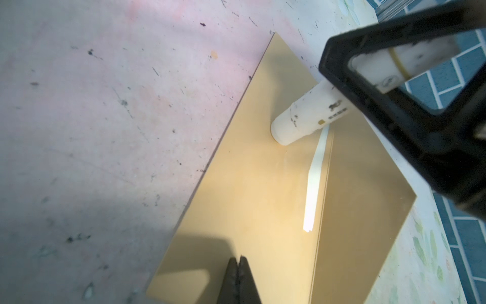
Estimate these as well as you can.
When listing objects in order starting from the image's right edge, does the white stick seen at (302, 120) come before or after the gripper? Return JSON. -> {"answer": "before"}
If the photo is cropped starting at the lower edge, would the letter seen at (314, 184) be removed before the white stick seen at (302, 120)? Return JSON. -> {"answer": "yes"}
